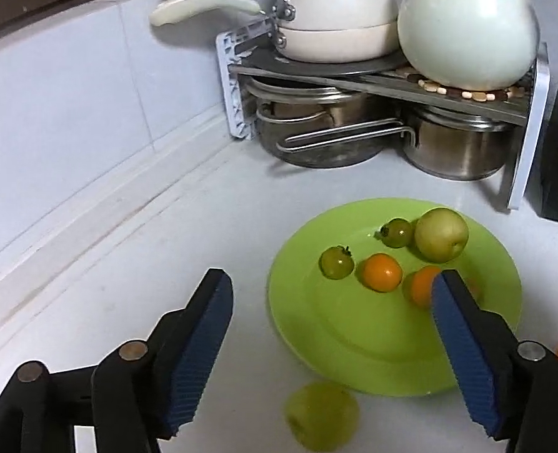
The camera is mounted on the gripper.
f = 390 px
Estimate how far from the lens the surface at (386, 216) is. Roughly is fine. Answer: I'd estimate 39 cm.
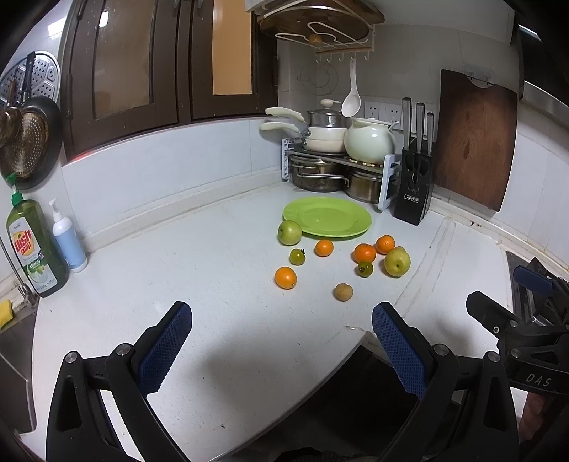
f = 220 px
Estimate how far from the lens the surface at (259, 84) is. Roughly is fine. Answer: I'd estimate 66 cm.
